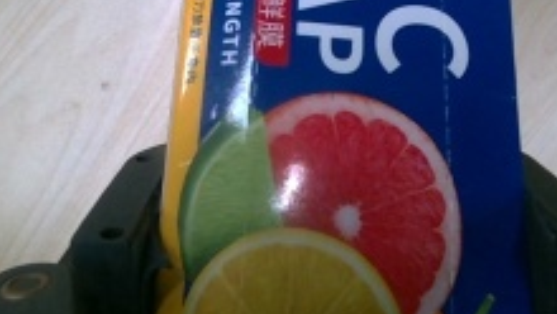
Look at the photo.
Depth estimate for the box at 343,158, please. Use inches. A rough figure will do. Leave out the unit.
3
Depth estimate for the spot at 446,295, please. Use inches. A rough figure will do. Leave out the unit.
3
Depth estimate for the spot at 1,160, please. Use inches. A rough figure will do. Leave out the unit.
9
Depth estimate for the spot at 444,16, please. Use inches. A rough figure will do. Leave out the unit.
4
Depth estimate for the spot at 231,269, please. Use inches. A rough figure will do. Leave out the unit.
3
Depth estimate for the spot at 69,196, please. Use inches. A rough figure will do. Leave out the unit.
9
